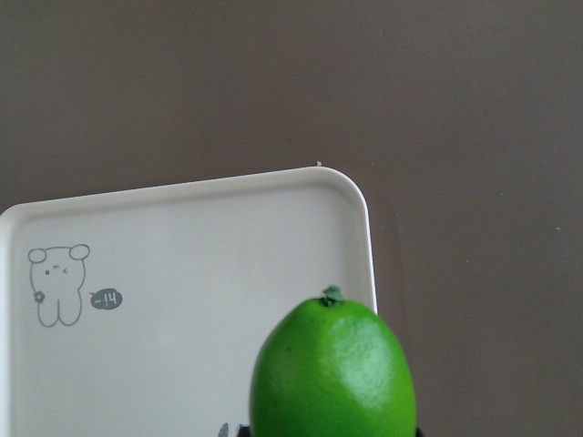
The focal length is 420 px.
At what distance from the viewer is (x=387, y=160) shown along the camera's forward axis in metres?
0.28

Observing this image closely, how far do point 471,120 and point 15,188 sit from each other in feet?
1.19

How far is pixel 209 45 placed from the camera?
0.32 meters

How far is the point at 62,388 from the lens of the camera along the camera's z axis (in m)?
0.33

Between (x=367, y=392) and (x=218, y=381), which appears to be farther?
(x=218, y=381)

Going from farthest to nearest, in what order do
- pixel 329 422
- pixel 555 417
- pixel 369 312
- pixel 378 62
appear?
1. pixel 378 62
2. pixel 555 417
3. pixel 369 312
4. pixel 329 422

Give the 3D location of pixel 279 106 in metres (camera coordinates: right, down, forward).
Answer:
(-0.010, -0.079, 0.301)

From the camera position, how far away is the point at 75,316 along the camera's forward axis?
328mm

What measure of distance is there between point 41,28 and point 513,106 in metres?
0.38

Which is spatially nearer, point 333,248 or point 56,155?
point 333,248

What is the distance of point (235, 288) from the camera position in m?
0.30

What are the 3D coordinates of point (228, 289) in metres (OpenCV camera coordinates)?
(-0.045, 0.051, 0.297)

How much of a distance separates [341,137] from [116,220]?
18.3 cm

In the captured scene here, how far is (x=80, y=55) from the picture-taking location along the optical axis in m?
0.35

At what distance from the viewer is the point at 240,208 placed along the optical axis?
11.82 inches

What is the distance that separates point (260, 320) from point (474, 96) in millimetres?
202

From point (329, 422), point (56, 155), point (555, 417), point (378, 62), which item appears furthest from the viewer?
point (56, 155)

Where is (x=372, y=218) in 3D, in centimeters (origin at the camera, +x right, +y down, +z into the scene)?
(5.2, 0.1, 27.7)

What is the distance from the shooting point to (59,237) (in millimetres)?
339

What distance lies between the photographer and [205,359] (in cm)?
29.7

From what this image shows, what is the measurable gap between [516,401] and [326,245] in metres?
0.14

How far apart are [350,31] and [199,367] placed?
0.26 m

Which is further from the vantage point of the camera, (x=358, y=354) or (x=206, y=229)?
(x=206, y=229)
